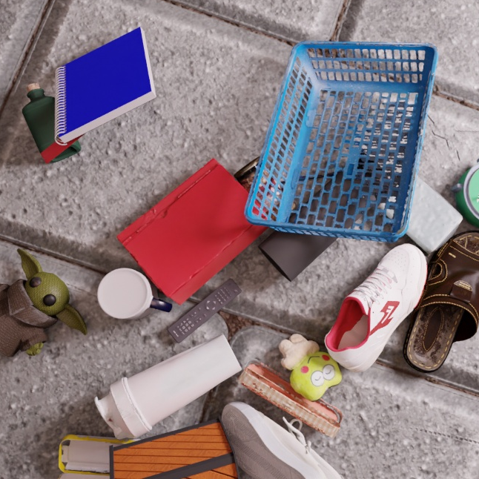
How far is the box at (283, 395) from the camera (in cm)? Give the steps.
Edge pixels: (243, 369), (340, 427)
Real size across the view ≈ 18.4 cm
Apparent size = √((340 - 243)² + (427 - 369)²) = 113 px
Focal length ≈ 680 px
Distance from the camera = focal length × real size / apparent size = 680 × 18.4 / 113 = 110.7 cm
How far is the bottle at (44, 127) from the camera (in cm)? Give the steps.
Edge pixels: (27, 85), (68, 157)
Real size across the view ≈ 13.9 cm
Apparent size = √((68 - 27)² + (157 - 85)²) = 83 px
Distance from the camera = focal length × real size / apparent size = 680 × 13.9 / 83 = 113.9 cm
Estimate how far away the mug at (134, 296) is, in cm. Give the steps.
Edge pixels: (99, 304), (172, 304)
Real size across the view ≈ 11.8 cm
Apparent size = 172 - 99 = 73 px
Distance from the camera = focal length × real size / apparent size = 680 × 11.8 / 73 = 109.9 cm
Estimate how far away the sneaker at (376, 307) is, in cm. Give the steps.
Edge pixels: (420, 250), (336, 362)
Real size across the view ≈ 23.1 cm
Apparent size = √((420 - 336)² + (362 - 250)²) = 140 px
Distance from the camera = focal length × real size / apparent size = 680 × 23.1 / 140 = 112.2 cm
